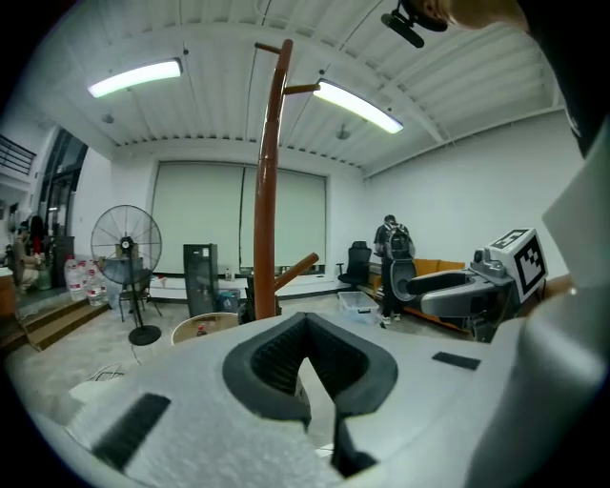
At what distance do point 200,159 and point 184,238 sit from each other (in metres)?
1.48

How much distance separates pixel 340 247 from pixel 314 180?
5.264 feet

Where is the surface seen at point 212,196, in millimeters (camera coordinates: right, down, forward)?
(-1681, -836, 2338)

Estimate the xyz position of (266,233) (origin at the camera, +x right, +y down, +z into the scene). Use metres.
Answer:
(-0.054, -0.013, 0.203)

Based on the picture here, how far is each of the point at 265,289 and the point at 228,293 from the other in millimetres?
2301

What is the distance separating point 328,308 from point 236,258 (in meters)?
1.86

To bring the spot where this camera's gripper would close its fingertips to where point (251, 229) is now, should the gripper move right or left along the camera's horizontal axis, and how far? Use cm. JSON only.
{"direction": "left", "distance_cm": 99.8}

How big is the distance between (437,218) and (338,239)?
194.5 cm

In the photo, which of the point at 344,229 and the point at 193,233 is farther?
the point at 344,229

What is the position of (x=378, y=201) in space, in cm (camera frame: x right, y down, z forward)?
(174.0, -94.4, 307.1)

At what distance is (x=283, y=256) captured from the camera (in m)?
2.86

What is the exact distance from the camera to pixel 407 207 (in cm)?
242.6

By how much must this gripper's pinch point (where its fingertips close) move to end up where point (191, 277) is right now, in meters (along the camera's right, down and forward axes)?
(-1.475, 0.412, 1.471)

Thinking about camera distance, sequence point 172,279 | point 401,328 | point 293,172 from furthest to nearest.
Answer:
point 293,172 → point 172,279 → point 401,328

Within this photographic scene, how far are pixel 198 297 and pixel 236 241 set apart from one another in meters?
1.20

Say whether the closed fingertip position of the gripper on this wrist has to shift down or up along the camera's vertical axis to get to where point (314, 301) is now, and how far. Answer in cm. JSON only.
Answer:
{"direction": "down", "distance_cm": 106.1}

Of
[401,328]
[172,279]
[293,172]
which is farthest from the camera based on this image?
[293,172]

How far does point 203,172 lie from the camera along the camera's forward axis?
2.24 m

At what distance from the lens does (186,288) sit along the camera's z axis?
1551 mm

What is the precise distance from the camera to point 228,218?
8.094 feet

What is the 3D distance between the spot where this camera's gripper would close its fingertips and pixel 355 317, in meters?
1.92

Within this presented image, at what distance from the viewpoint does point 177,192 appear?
207.9cm

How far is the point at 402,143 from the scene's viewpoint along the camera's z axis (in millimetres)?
2037

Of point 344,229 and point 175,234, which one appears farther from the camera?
point 344,229

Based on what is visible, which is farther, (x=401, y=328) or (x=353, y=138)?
(x=353, y=138)

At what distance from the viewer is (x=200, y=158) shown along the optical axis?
2087 mm

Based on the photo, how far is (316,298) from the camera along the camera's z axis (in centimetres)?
270.4
